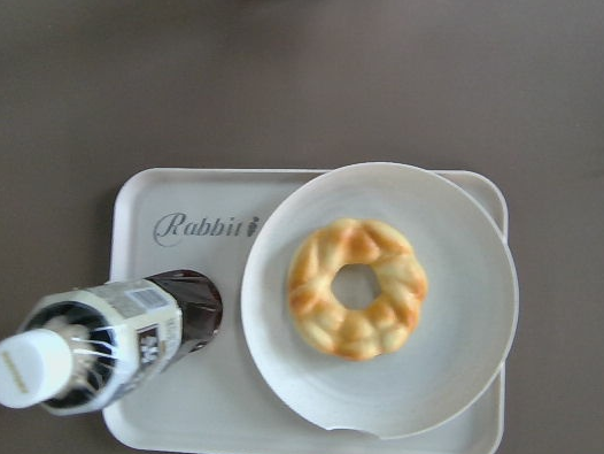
**Question:** the depth at the point at [556, 413] in cm?
**Answer:** approx. 39.6 centimetres

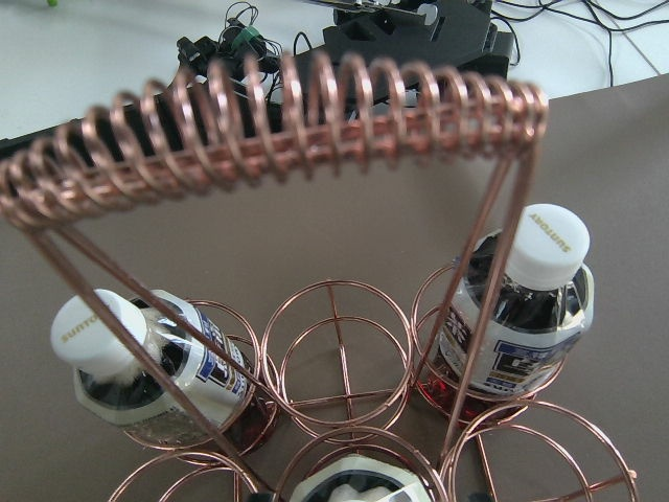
**Question:** the depth at the point at [238, 445] in cm?
**Answer:** approx. 34.0 centimetres

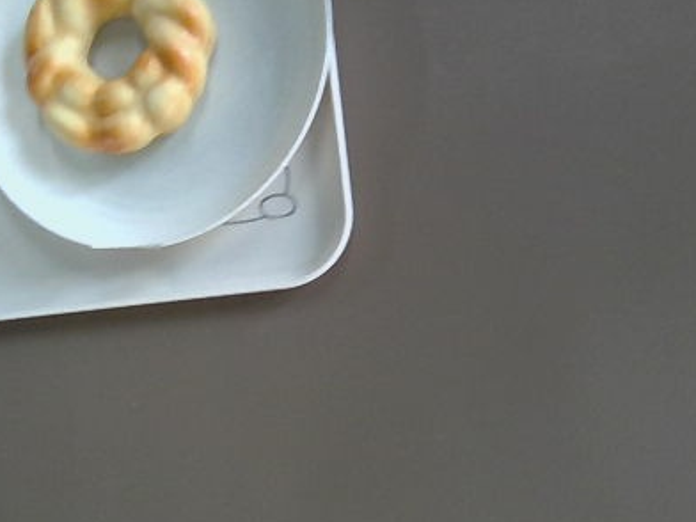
**Question:** the depth at the point at [89, 299] in cm?
**Answer:** approx. 42.1 centimetres

